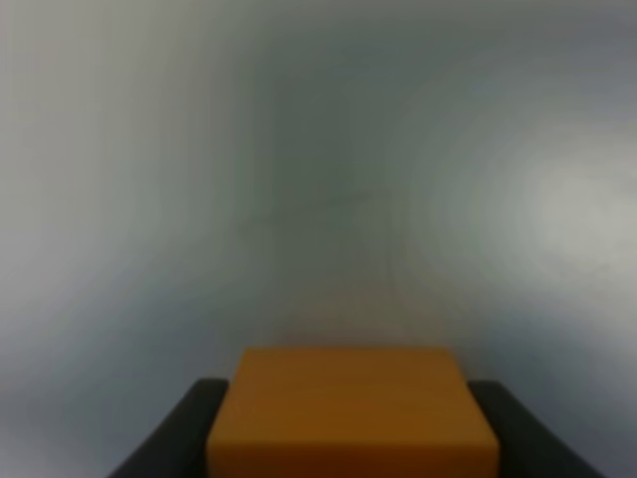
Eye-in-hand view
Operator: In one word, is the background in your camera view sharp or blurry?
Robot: Blurry
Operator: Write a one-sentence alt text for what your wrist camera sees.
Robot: An orange block sits between two black gripper fingers in front of a blurry, shiny grey surface.
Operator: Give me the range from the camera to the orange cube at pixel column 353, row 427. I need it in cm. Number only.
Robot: 9.8
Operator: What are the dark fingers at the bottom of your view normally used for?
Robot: Gripping and holding objects
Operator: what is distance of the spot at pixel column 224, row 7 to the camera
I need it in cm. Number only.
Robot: 12.8
